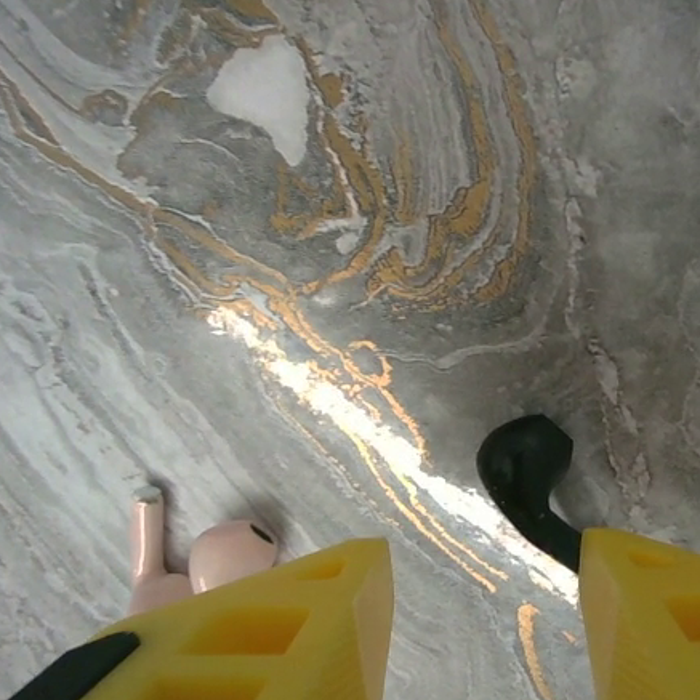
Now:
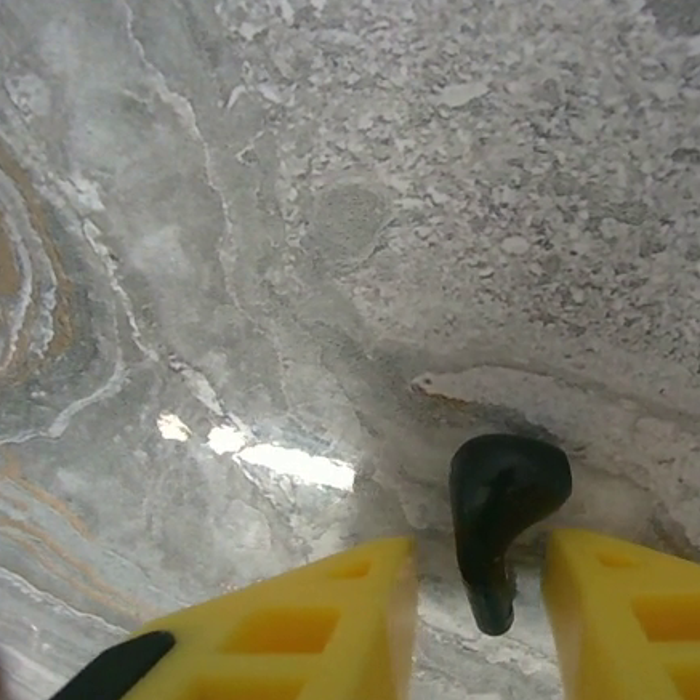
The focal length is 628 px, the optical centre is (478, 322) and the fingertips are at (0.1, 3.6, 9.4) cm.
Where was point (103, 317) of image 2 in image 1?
[544, 285]
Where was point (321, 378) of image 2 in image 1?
out of view
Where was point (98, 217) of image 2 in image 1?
[586, 201]
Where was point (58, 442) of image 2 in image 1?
[441, 373]
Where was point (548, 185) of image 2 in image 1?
out of view
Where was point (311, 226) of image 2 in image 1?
out of view
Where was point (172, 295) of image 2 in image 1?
[622, 290]
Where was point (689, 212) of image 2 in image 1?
out of view
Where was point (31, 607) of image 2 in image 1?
[337, 500]
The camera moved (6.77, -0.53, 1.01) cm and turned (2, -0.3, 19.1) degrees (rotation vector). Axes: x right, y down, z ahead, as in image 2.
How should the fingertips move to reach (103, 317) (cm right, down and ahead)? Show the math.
Same point in image 1: (544, 285)
Lens distortion: small
Without the rotation = (544, 285) rotated by (-2, 0.3, -19.1) degrees = (535, 286)
Parallax in x = 535 - 103 = 432 px
Pixels from centre = 535 - 478 = 57 px
Depth = (focal length * move right - pixels from centre * move ahead) / parallax = (628 * 6.77 - 57 * 1.01) / 432 = (4251.56 - 57.57) / 432 = 4193.99 / 432 = 9.7 cm
Right of the camera = (x - centre x) * depth / focal length = (103 - 478) * 9.7 / 628 = -5.8 cm
Down from the camera = (y - centre y) * depth / focal length = (317 - 322) * 9.7 / 628 = -0.1 cm
From the fingertips = (right, down, depth) - fingertips = (-5.8, -0.1, 9.7) - (0.1, 3.6, 9.4) = (-5.9, -3.7, 0.3) cm
Between the fingers? no
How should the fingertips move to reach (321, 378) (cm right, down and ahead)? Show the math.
Same point in image 1: out of view, so can't triangulate
Depth ≈ 9.3 cm
Right of the camera = (x - centre x) * depth / focal length = (321 - 478) * 9.3 / 628 = -2.3 cm
Down from the camera = (y - centre y) * depth / focal length = (378 - 322) * 9.3 / 628 = 0.8 cm
From the fingertips = (right, down, depth) - fingertips = (-2.3, 0.8, 9.3) - (0.1, 3.6, 9.4) = (-2.4, -2.8, -0.1) cm
Between the fingers? no
